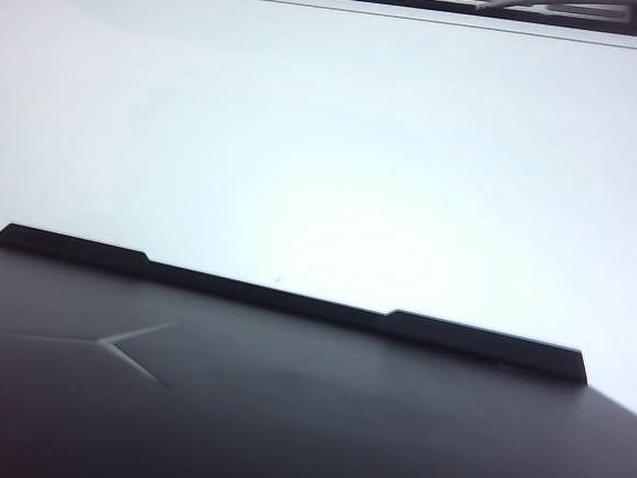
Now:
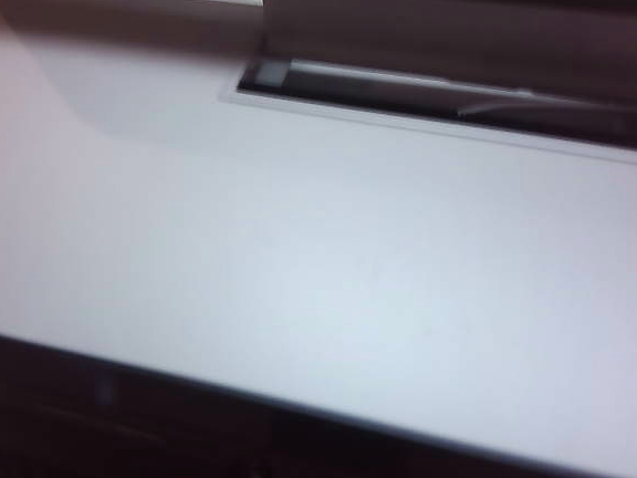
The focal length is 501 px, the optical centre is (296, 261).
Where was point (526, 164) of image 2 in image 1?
[547, 58]
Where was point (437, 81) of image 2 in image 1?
out of view
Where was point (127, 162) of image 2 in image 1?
[139, 60]
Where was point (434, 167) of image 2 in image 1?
[453, 62]
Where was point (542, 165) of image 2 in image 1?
[563, 59]
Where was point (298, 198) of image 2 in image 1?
[314, 92]
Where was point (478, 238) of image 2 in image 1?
[498, 126]
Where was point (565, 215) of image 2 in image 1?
[586, 105]
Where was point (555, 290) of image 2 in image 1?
[576, 173]
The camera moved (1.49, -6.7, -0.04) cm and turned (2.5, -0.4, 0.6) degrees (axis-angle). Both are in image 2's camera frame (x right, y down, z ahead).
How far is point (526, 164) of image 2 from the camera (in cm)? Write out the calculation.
In image 1: (547, 58)
Lens distortion: small
Corrected for the turn = (547, 58) rotated by (-2.5, 0.4, -0.6) degrees = (545, 80)
Parallax in y = 80 - 164 = -84 px
Pixels from centre = 80 - 261 = -181 px
Depth = (focal length * move down - pixels from centre * move ahead) / parallax = (501 * (-6.7) - (-181) * (-0.04)) / (-84) = (-3356.7 - 7.24) / (-84) = -3363.94 / (-84) = 40.0 cm
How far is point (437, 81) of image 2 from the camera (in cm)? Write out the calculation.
In image 1: out of view, so can't triangulate
Depth: about 47.1 cm
